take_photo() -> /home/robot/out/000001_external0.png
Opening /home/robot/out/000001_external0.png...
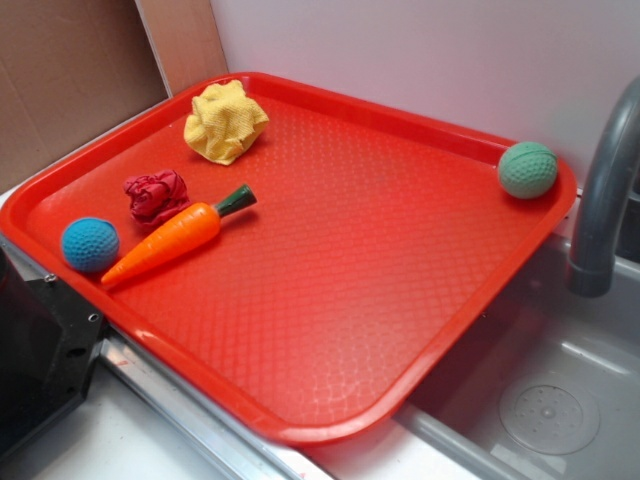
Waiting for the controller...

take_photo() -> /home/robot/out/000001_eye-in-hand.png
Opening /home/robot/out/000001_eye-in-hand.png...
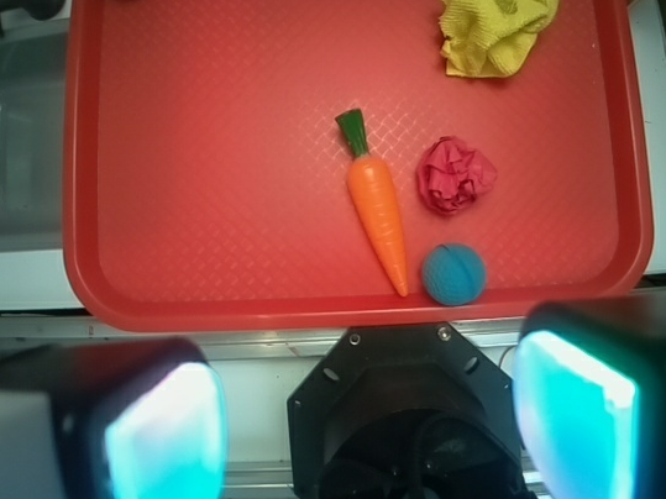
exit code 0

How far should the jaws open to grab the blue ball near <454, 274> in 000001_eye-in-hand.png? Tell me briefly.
Just about 0.04 m.
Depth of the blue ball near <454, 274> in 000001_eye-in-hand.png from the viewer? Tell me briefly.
Roughly 0.25 m.
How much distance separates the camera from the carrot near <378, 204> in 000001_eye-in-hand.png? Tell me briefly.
Estimated at 0.26 m.
